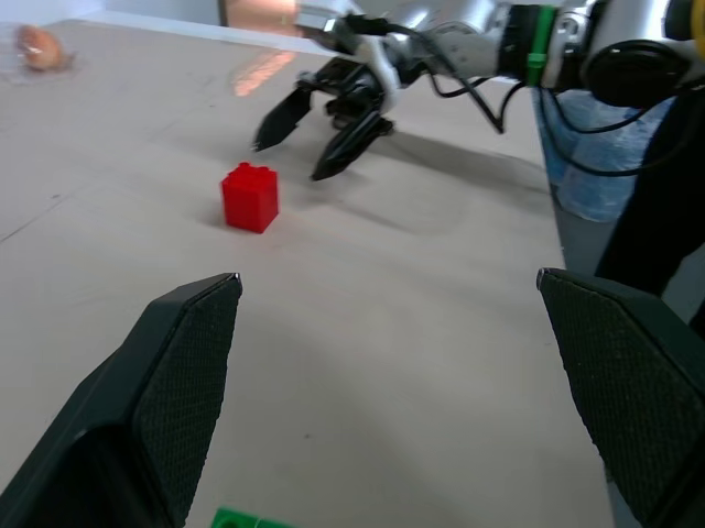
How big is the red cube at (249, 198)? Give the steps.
Real size ≈ 5.1 cm
Endpoints: (248, 163), (251, 231)
Size in pixels = √((251 − 248)² + (231 − 163)²) = 68 px
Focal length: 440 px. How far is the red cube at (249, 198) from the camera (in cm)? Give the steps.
Depth = focal length × real size / size in pixels = 440 × 5.1 / 68 = 33.0 cm
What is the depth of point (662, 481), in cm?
6.2
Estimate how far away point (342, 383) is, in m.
0.235
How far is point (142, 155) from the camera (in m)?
0.410
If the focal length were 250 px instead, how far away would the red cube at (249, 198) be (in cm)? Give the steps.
Depth = focal length × real size / size in pixels = 250 × 5.1 / 68 = 18.8 cm
